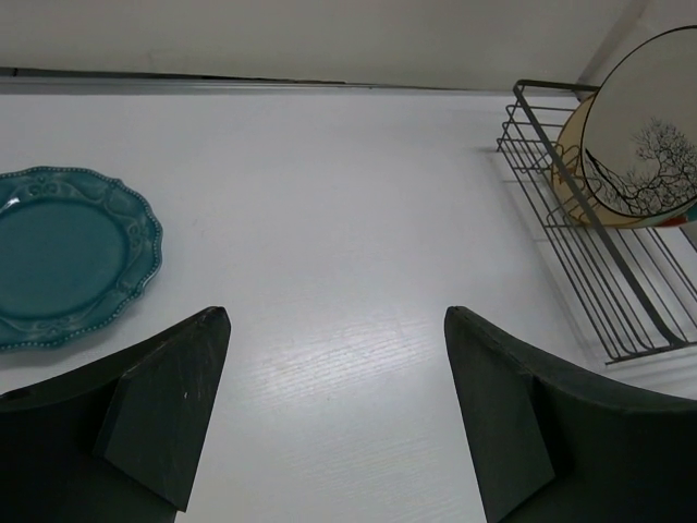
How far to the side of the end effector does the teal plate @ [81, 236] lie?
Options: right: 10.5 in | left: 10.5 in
left: 10.5 in

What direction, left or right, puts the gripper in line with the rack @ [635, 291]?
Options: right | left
right

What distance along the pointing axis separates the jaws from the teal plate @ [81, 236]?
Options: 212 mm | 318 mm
212 mm

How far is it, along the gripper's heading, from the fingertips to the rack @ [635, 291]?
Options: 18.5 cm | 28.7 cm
18.5 cm

